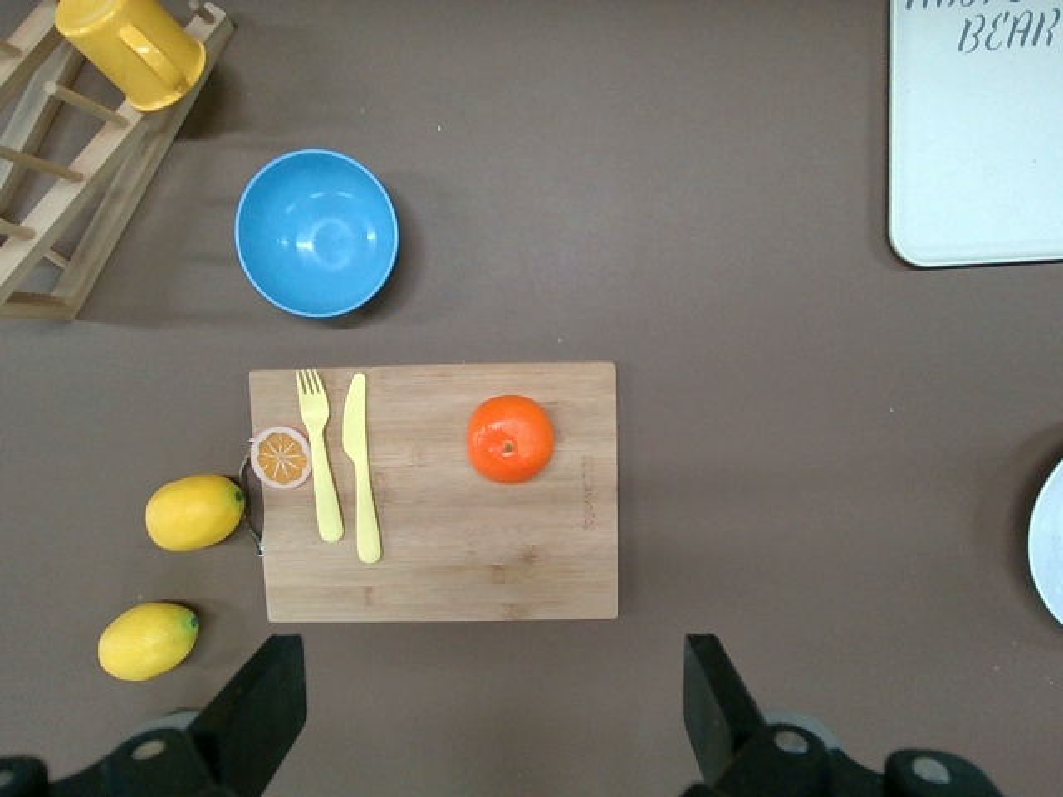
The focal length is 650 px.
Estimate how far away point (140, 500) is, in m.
0.61
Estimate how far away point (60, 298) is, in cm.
56.9
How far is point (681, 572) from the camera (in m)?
0.60
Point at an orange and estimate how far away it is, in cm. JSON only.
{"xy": [514, 439], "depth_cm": 52.7}
